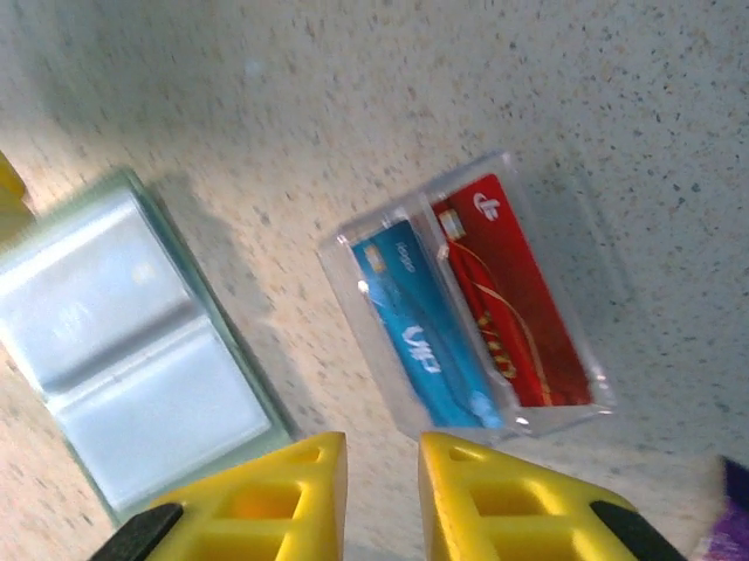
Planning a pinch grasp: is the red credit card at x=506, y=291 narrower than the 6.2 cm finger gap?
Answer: Yep
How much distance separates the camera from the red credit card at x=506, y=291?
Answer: Roughly 169 mm
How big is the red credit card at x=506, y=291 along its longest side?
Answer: Roughly 87 mm
